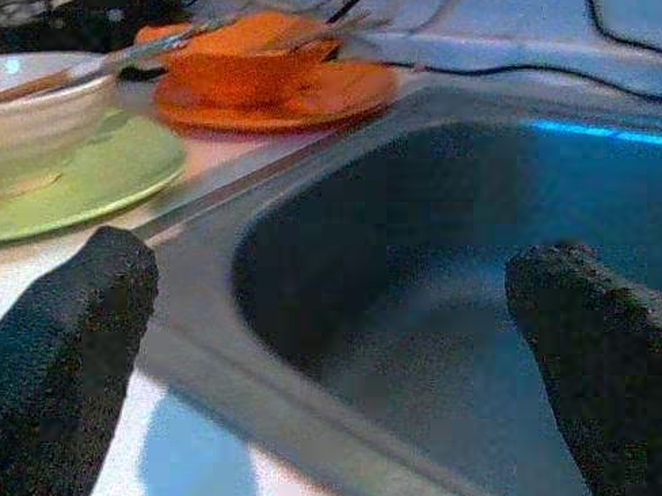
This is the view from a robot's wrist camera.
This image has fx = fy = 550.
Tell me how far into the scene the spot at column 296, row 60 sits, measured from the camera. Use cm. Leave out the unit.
43.1
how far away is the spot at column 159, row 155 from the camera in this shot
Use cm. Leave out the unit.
37.0
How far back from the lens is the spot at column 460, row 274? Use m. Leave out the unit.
0.501
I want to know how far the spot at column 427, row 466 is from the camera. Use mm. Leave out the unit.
165
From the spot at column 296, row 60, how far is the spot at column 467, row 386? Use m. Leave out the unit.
0.289
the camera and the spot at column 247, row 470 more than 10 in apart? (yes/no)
no
